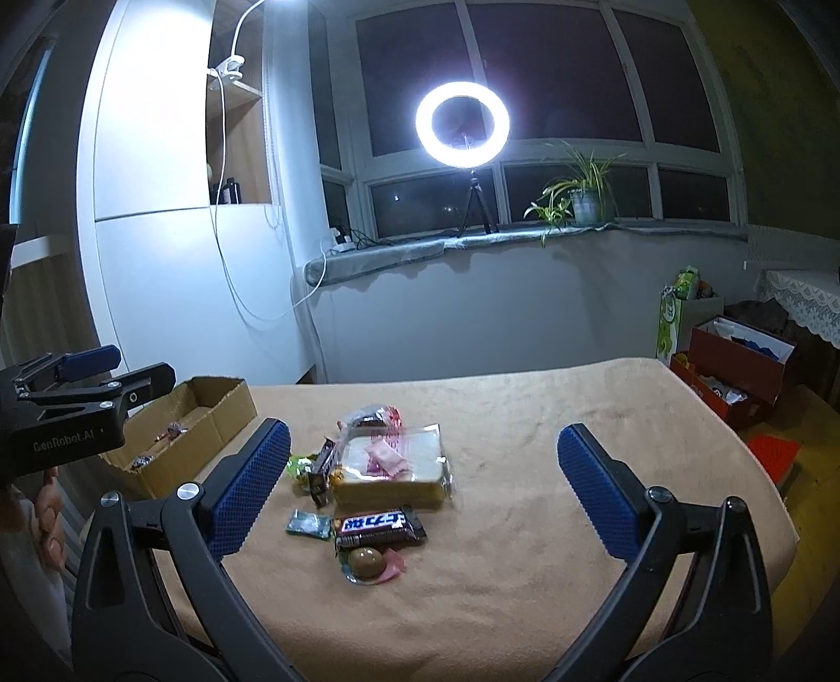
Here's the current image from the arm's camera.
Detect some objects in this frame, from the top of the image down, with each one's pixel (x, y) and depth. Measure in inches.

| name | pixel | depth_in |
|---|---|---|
| ring light | [473, 158] | 32.0 |
| potted plant | [588, 193] | 28.7 |
| white cabinet | [171, 300] | 18.8 |
| cardboard box | [678, 317] | 27.5 |
| cardboard box | [213, 410] | 14.6 |
| pink candy wrapper | [387, 458] | 11.3 |
| packaged bread | [382, 468] | 11.0 |
| green candy wrapper | [299, 468] | 12.0 |
| chocolate bar | [318, 478] | 10.9 |
| chocolate bar | [402, 525] | 9.0 |
| brown round candy | [365, 563] | 7.8 |

